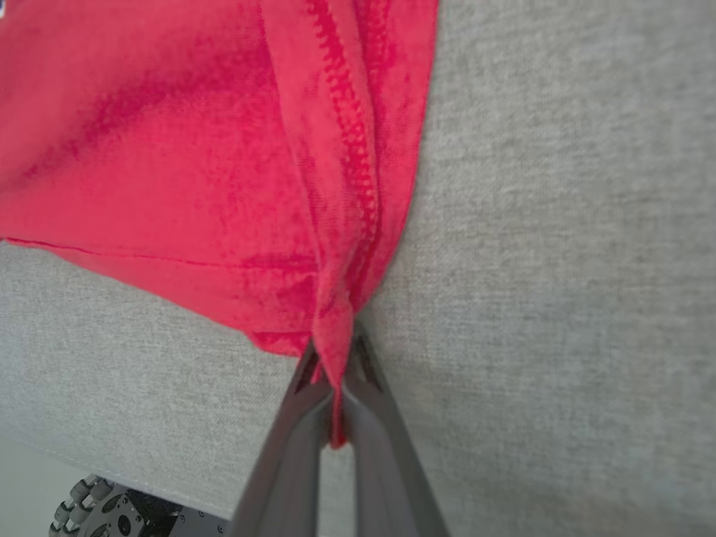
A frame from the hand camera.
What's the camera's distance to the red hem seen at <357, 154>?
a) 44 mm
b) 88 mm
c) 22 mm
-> b
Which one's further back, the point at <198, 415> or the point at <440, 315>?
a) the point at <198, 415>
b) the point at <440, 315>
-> a
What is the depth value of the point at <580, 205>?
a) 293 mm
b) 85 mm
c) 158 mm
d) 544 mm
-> b
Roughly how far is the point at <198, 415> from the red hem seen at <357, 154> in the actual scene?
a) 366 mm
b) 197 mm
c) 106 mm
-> c
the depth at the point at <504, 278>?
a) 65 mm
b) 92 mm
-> b
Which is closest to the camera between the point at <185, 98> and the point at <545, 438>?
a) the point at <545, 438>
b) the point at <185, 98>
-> a
